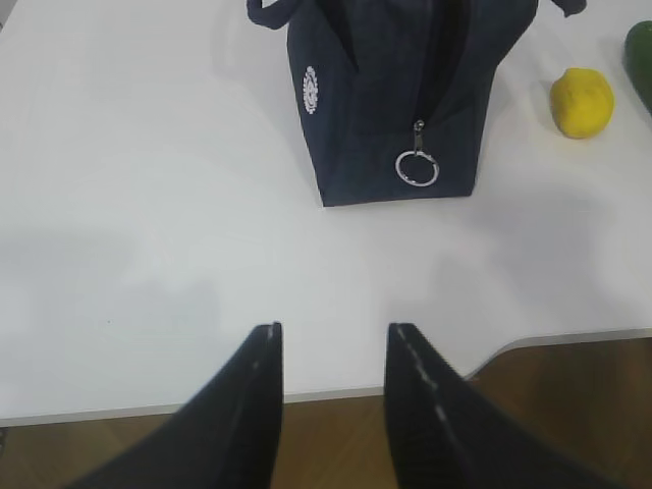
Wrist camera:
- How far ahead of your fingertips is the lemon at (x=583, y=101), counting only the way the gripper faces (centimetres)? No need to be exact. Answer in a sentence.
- Only counting the approach direction, the lemon at (x=583, y=101) is forward of the fingertip plane by 34 cm.
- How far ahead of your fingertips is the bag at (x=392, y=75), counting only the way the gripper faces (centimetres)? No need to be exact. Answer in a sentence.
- Only counting the approach direction, the bag at (x=392, y=75) is forward of the fingertip plane by 22 cm.
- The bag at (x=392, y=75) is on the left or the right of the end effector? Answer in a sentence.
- For alignment with the bag at (x=392, y=75), the direction of travel is right.
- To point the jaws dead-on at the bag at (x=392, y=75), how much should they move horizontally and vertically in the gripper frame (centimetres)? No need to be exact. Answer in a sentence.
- The gripper should go 4 cm to the right and 5 cm up.
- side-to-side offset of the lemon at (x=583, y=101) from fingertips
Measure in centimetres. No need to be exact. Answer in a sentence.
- Taken left-right from the claw, the lemon at (x=583, y=101) is located 21 cm to the right.
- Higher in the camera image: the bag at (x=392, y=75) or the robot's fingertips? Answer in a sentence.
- In the camera image, the bag at (x=392, y=75) appears higher than the robot's fingertips.
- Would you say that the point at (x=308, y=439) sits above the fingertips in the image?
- No.
